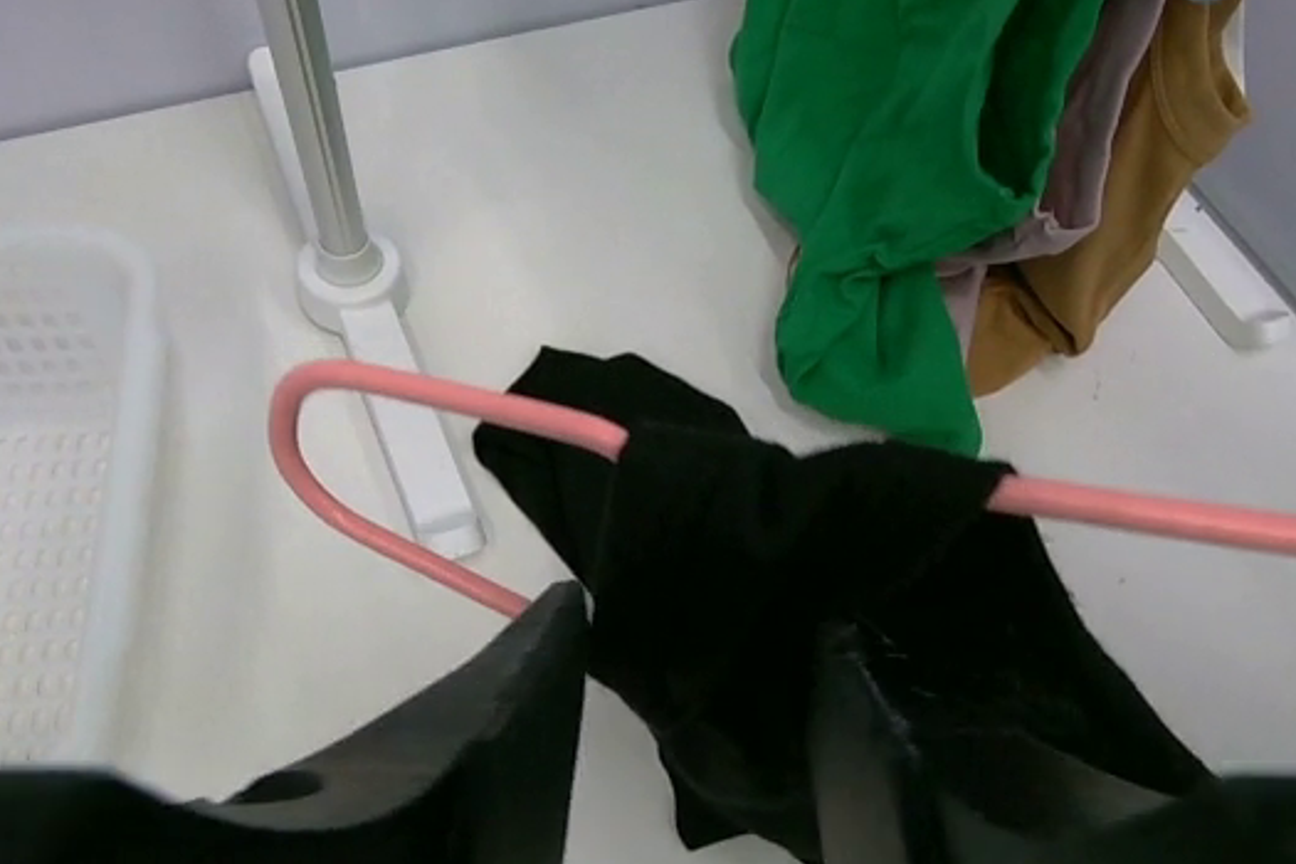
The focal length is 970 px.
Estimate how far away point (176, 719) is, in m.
0.428
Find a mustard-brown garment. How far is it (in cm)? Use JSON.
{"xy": [1040, 304], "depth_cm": 56.8}
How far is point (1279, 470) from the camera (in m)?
0.579
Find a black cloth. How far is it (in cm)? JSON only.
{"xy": [717, 546], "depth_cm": 12.7}
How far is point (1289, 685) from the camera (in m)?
0.511
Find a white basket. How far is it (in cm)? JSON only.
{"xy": [43, 349], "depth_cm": 45.6}
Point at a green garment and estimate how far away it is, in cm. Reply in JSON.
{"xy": [919, 25], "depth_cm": 51.3}
